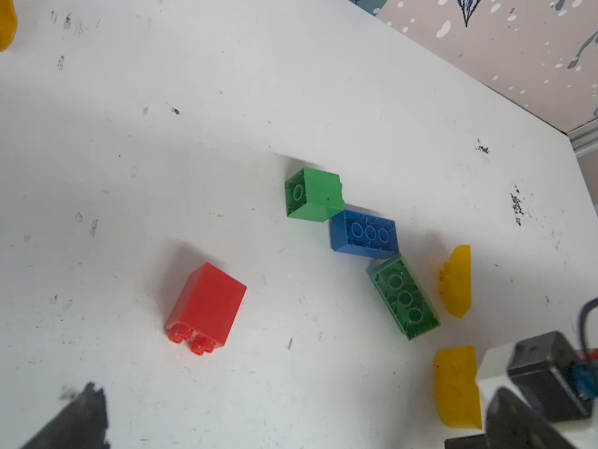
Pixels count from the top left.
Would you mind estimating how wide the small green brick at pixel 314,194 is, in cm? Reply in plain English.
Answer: A gripper closing on the small green brick at pixel 314,194 needs an opening of about 4.9 centimetres.
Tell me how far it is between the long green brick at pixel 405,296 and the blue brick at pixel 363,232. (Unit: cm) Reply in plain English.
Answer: The distance from the long green brick at pixel 405,296 to the blue brick at pixel 363,232 is 6.4 centimetres.
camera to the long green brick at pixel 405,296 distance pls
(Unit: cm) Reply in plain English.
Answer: The estimated depth of the long green brick at pixel 405,296 from the camera is 34.8 centimetres.
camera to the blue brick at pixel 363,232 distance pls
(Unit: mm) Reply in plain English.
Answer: The blue brick at pixel 363,232 is at a depth of 351 millimetres.
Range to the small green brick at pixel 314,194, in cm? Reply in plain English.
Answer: From the lens, the small green brick at pixel 314,194 is about 32.1 centimetres away.
